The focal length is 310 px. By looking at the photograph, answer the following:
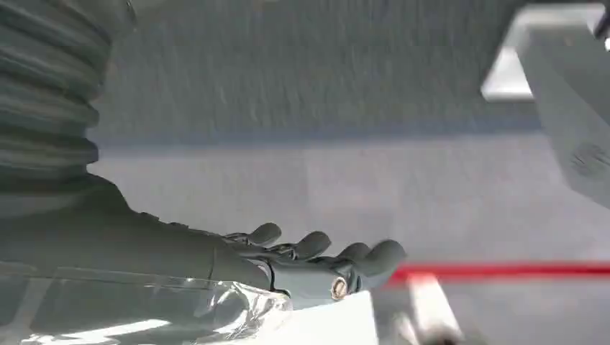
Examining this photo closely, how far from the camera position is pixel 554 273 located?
0.542 m
